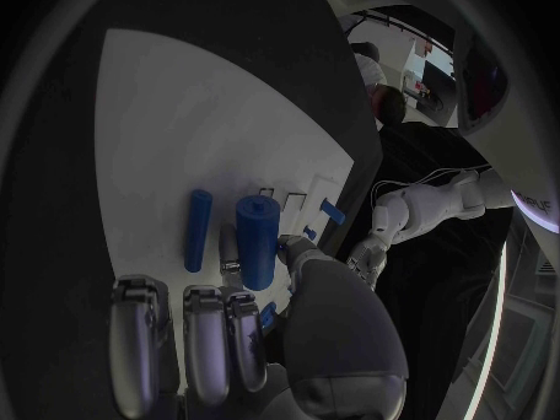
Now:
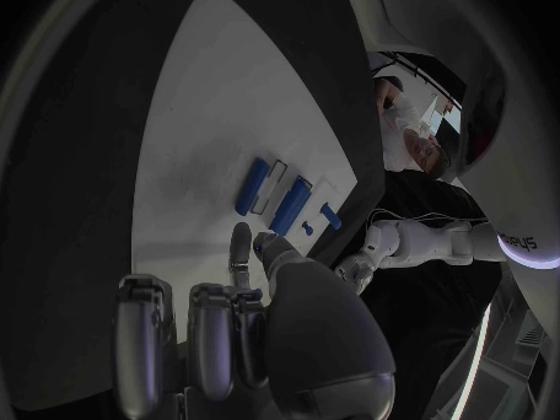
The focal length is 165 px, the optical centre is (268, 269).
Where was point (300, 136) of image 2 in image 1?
[281, 145]
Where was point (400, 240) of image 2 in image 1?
[409, 210]
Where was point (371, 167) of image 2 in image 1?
[365, 142]
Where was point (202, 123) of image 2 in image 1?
[159, 188]
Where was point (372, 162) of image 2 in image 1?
[365, 135]
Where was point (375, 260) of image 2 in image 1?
[386, 240]
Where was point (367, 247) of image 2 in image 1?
[376, 230]
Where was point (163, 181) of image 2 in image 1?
[140, 264]
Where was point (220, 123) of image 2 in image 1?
[181, 177]
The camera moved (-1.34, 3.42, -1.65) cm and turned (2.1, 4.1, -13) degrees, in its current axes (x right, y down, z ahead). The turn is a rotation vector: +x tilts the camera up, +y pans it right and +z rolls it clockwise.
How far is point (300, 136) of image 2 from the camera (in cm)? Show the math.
Same point in image 1: (281, 145)
Lens distortion: too large to triangulate
Estimated depth ≈ 16.0 cm
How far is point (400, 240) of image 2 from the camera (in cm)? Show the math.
Same point in image 1: (409, 210)
Lens distortion: too large to triangulate
Estimated depth ≈ 37.6 cm
